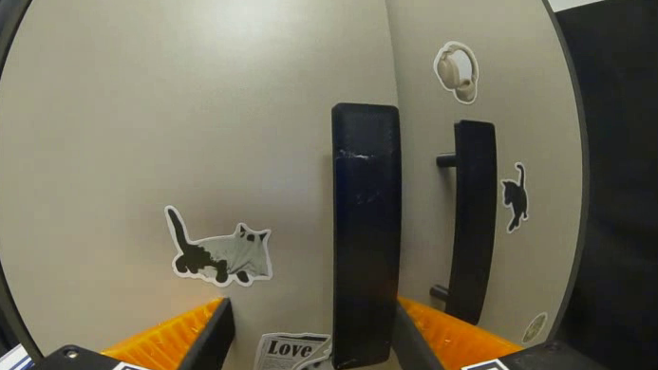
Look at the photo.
Q: How much distance separates the camera from pixel (x=208, y=172)?
A. 262mm
B. 184mm
C. 130mm
A: C. 130mm
Q: From this vantage point, how far off is pixel (x=136, y=287)?
A. 64mm
B. 121mm
A: B. 121mm
Q: Give me the range from the camera to pixel (x=151, y=245).
A. 57mm
B. 123mm
A: B. 123mm
